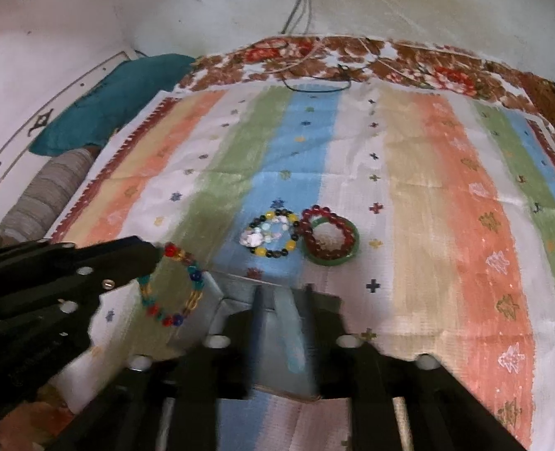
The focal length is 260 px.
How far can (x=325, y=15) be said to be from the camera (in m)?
0.687

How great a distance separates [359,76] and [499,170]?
18.64 inches

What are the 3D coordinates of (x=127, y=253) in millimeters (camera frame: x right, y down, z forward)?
(-77, 14, 114)

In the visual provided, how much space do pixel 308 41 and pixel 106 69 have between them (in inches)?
35.46

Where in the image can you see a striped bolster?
(43, 199)

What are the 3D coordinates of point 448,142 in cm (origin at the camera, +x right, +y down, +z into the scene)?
(33.8, -17.0, 40.7)

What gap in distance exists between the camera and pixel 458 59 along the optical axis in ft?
1.917

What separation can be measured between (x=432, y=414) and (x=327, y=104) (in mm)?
606

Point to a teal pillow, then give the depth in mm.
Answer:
(101, 103), 635 mm

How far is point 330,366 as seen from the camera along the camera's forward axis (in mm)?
73

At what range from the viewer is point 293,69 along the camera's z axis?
71.3 centimetres

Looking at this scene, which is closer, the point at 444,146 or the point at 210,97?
the point at 444,146

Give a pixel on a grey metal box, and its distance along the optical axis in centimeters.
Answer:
[233,294], 26.8 centimeters

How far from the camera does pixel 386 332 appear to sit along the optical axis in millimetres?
230

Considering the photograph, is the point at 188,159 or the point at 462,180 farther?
the point at 188,159

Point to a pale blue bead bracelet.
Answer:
[292,335]

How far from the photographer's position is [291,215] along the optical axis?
349 mm

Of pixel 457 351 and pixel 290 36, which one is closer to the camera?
pixel 457 351

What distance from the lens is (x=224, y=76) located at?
0.773 metres

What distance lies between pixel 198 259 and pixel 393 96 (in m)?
0.580

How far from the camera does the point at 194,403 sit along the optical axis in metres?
0.054
